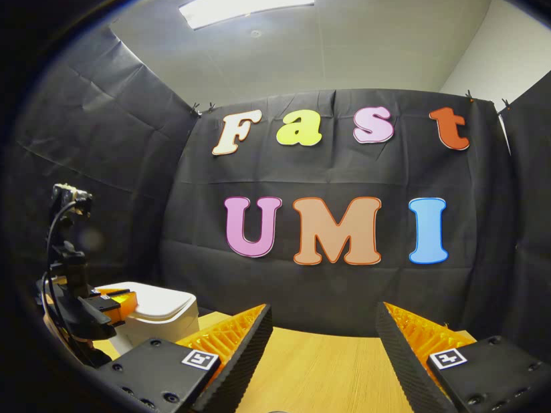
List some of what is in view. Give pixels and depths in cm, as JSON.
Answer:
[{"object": "bin", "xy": [164, 315], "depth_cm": 30.5}, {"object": "wooden table", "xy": [326, 371], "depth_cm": 44.4}]

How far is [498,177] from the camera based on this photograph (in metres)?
0.601

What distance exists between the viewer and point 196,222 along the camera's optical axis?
1112 millimetres

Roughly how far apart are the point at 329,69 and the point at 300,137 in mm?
1598

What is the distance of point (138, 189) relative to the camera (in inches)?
39.64

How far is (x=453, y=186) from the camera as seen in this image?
2.293ft

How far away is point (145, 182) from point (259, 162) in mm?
638

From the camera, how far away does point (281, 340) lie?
2.245ft

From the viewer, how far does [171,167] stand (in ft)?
4.000

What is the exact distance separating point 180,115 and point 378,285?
59.85 inches

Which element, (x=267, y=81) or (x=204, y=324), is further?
(x=267, y=81)

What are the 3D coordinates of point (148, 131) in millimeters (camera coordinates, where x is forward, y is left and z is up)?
(1008, 725, 479)

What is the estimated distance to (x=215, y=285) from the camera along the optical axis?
3.258 ft

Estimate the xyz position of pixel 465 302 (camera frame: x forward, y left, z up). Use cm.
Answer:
(55.7, -74.6, -43.0)

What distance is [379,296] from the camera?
27.94 inches

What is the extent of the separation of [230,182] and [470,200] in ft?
3.685

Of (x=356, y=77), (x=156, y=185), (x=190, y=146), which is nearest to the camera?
(x=156, y=185)

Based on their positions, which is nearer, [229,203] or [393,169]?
[393,169]
